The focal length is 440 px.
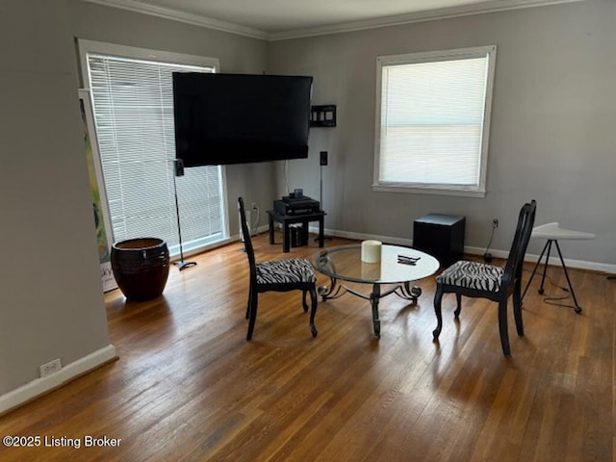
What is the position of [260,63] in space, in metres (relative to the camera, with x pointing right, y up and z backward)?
(-0.62, 2.19, -5.70)

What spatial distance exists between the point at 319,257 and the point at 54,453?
2102 millimetres

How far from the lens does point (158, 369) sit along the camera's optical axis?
2701 mm

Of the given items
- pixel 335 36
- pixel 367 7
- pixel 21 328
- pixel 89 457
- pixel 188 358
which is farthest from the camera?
pixel 335 36

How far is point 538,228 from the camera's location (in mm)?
3645

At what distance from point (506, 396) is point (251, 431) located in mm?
1377

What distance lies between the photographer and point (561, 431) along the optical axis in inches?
82.5

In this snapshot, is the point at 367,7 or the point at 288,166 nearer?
the point at 367,7

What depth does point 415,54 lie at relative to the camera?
4.79m

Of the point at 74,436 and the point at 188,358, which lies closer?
the point at 74,436

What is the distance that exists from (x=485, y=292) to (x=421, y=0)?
9.55 feet

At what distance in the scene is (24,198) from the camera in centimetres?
227

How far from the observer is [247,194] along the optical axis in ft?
18.9

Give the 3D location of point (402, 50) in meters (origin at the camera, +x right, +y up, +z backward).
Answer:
(1.06, 2.01, -4.87)

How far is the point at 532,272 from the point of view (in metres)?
3.95

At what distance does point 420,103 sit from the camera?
4.90 m

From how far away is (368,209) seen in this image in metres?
5.50

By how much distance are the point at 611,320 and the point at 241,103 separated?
12.7ft

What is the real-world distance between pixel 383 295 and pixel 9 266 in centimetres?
238

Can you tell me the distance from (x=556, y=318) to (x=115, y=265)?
3.49 m

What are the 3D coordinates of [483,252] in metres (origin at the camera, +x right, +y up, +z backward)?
(1.95, -0.24, -4.86)

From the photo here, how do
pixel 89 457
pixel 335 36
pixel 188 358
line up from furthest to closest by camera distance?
pixel 335 36 → pixel 188 358 → pixel 89 457

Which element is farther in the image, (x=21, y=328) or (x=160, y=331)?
(x=160, y=331)
